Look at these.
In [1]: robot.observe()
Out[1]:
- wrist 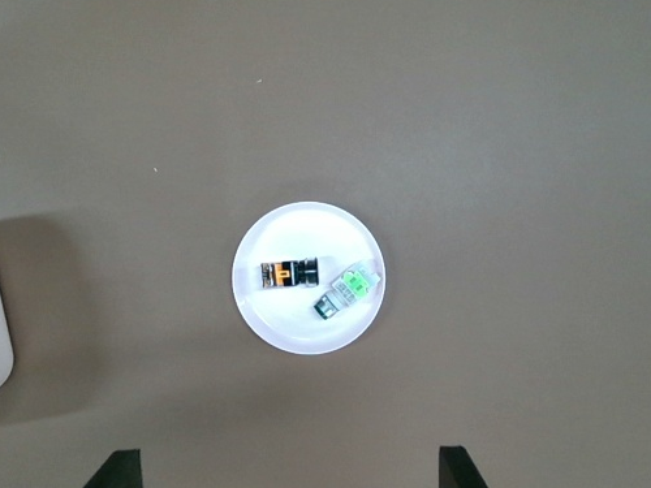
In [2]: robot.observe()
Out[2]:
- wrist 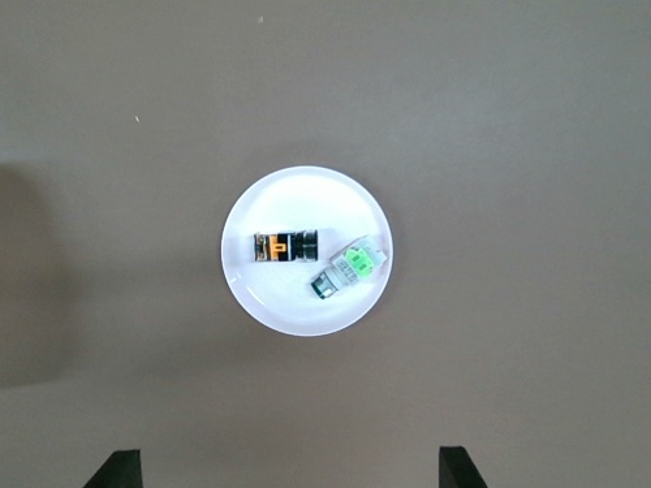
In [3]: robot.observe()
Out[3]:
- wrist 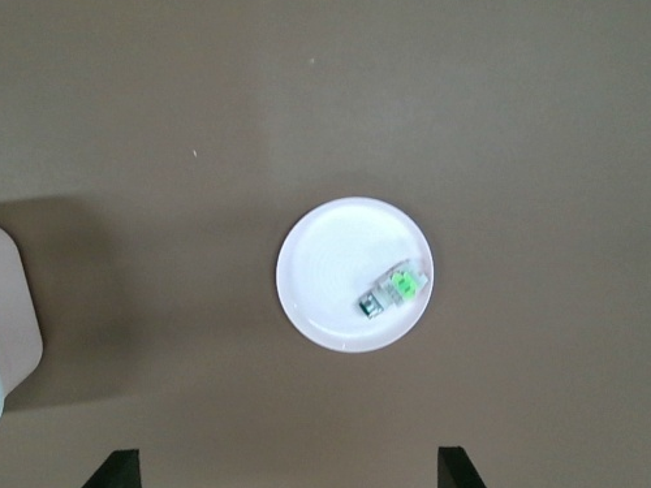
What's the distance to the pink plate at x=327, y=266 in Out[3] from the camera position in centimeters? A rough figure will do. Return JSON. {"answer_cm": 60}
